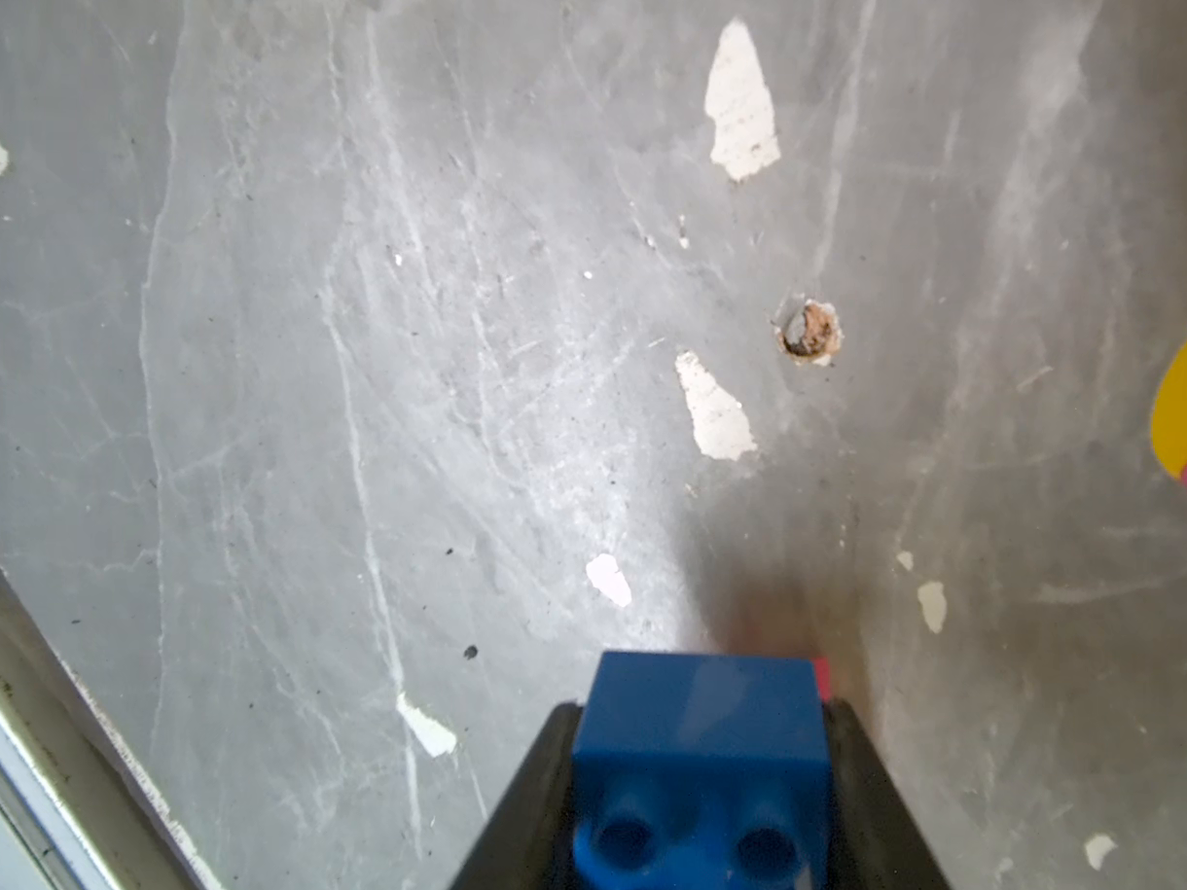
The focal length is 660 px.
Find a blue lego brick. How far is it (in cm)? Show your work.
Position in the image: (698, 757)
Opposite edges: (573, 798), (829, 798)
Apparent span = 829 - 573 = 256 px
Physical span ≈ 3.0 cm
Distance = focal length × physical span / apparent span = 660 × 3.0 / 256 = 7.7 cm
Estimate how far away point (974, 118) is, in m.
0.102
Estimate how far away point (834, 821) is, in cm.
7.7
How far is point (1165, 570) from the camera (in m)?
0.111
